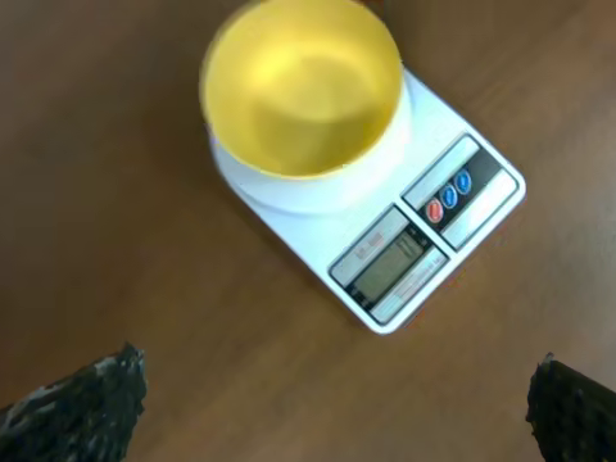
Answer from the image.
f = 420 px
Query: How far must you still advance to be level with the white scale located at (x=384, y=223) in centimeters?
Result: 19.6
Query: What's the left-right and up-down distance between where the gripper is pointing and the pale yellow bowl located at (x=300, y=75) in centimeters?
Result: 3.0 to the left / 4.2 up
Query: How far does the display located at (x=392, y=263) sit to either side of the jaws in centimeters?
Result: 3.5 to the right
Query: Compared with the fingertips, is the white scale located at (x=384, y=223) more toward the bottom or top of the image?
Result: top
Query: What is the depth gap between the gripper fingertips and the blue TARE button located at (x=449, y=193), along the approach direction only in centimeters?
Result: 20.7
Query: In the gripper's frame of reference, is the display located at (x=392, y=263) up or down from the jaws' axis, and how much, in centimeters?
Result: 7.7 down
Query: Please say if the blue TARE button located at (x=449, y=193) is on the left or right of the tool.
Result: right
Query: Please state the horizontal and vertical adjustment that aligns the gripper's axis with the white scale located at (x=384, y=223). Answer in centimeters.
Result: 2.9 to the right / 5.2 down
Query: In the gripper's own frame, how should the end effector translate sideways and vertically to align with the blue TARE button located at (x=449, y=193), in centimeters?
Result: 7.6 to the right / 3.3 down
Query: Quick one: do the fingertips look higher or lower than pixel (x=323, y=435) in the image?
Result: higher
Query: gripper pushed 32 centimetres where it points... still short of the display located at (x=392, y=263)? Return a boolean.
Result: false
